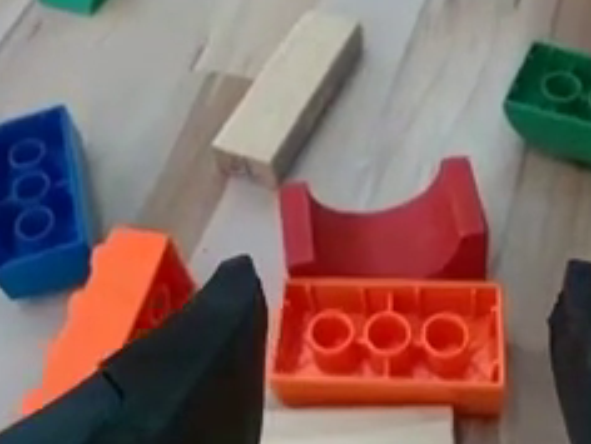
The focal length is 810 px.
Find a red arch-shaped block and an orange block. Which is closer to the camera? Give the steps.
Red arch-shaped block: pixel (386, 232), depth ≈ 26.2 cm
Orange block: pixel (386, 342), depth ≈ 23.1 cm
Compare the depths: 23.1 < 26.2
Closer to the camera: orange block
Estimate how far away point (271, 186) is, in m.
0.288
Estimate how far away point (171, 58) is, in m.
0.335
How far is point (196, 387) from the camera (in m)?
0.071
